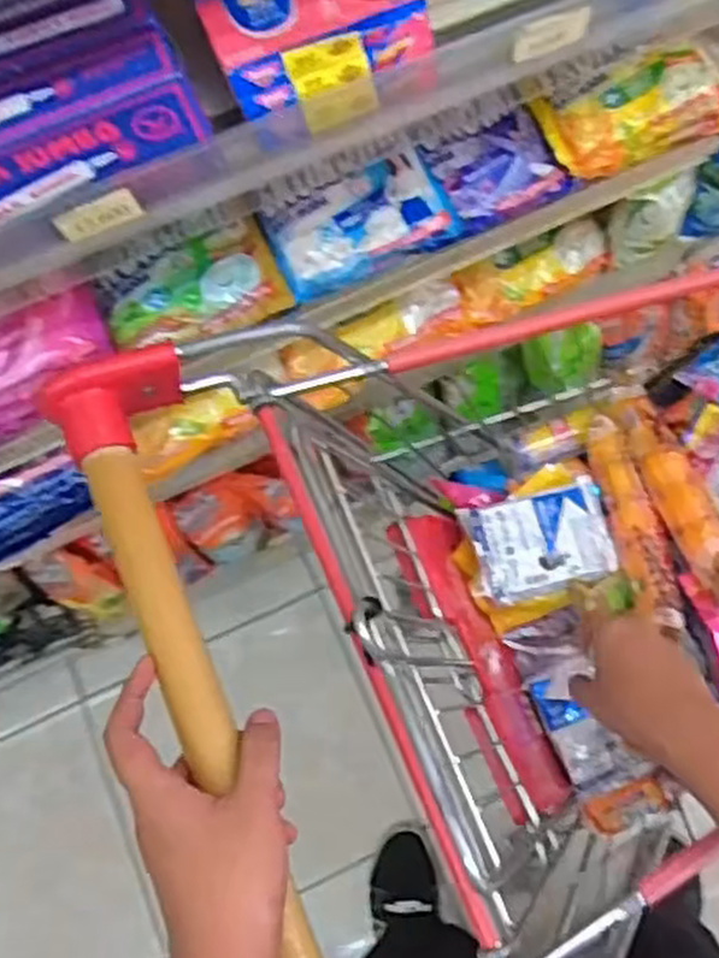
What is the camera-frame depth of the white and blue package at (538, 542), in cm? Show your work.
Edges: (477, 564), (608, 526)
Real size parallel to the image plane ≈ 11.7 cm
Size in the image = √((608 − 477)² + (564 − 526)²) = 136 px
Focal length ≈ 880 px
Depth = focal length × real size ÷ size in the image = 880 × 11.7 ÷ 136 = 75.7 cm
